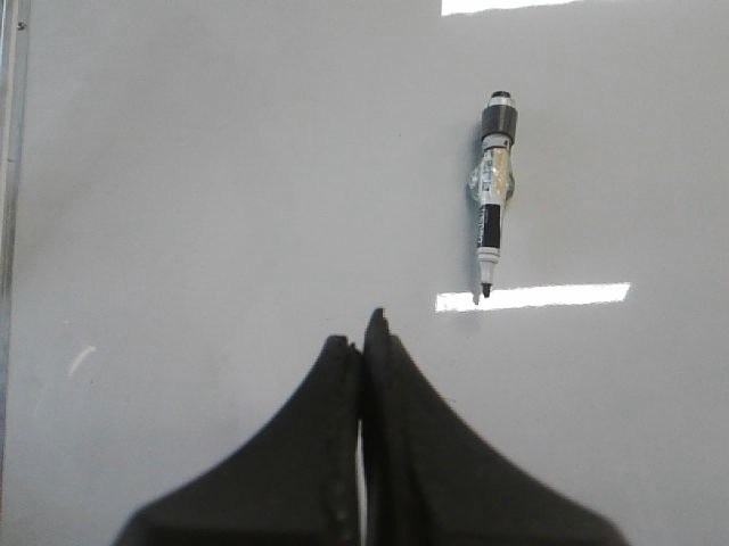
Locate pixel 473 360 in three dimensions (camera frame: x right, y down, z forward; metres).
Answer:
(0.069, 0.072, 0.360)

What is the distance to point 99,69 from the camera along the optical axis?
0.42m

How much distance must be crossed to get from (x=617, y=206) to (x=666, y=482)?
173mm

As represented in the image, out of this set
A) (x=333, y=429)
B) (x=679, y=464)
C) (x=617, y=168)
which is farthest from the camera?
(x=617, y=168)

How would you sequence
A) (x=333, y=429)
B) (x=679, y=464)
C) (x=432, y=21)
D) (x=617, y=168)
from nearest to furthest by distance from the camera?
(x=333, y=429) < (x=679, y=464) < (x=617, y=168) < (x=432, y=21)

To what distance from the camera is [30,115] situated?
418 mm

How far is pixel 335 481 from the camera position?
0.07 metres

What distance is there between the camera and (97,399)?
1.230 ft

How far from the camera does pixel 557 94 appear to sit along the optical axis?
0.39m

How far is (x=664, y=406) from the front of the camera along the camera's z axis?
1.138 ft

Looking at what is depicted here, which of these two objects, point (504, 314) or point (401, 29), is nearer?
point (504, 314)

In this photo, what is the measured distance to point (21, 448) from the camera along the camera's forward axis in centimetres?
37.3

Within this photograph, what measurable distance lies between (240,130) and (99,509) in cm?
26.8

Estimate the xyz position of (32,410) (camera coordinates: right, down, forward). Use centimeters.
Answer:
(-22.3, 10.9, 37.7)

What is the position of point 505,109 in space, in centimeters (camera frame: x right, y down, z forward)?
(8.9, -8.8, 35.5)

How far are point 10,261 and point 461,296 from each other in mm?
316

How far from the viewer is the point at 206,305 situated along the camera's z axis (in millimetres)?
381

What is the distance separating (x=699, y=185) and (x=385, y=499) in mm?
369

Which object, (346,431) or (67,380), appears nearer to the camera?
(346,431)

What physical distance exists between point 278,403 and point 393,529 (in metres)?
0.31

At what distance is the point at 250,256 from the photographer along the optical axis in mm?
384

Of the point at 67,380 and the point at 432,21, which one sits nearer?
the point at 67,380

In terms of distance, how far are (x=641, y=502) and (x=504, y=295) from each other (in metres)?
0.15
